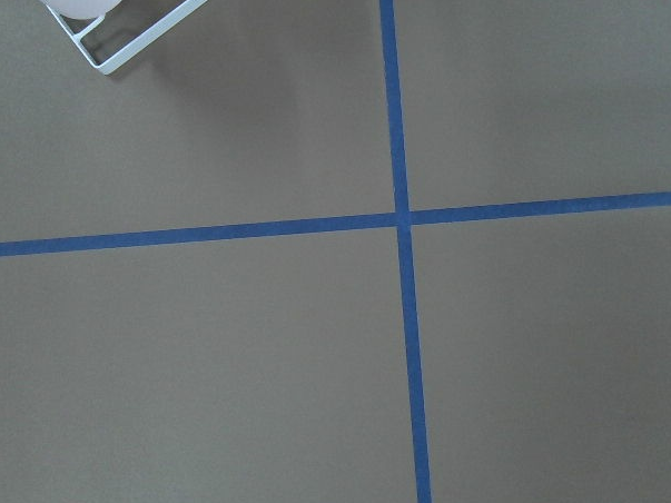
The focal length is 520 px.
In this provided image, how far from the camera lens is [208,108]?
1.210 ft

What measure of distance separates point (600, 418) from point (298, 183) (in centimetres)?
27.1

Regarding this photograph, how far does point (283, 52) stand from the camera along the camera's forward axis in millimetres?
367

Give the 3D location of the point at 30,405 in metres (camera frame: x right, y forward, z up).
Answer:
(-0.220, 0.373, -0.111)

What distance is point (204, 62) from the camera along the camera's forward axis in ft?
1.209

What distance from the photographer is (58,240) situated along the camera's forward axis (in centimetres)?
37.2

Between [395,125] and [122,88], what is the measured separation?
0.644 ft

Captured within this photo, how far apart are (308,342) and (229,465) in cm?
10.5

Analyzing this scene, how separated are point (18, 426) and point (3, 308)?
86mm

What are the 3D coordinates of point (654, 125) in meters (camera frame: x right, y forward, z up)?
(0.225, 0.363, 0.089)

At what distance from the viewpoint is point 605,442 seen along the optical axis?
365 mm

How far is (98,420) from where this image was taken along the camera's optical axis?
372 millimetres

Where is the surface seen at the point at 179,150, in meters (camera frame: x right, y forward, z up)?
(-0.111, 0.369, 0.072)

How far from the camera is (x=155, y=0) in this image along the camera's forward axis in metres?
0.367

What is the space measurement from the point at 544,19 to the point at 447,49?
7.1 centimetres

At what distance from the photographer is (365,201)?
0.367 m

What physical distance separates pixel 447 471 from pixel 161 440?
0.673ft

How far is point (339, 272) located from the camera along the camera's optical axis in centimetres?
36.8
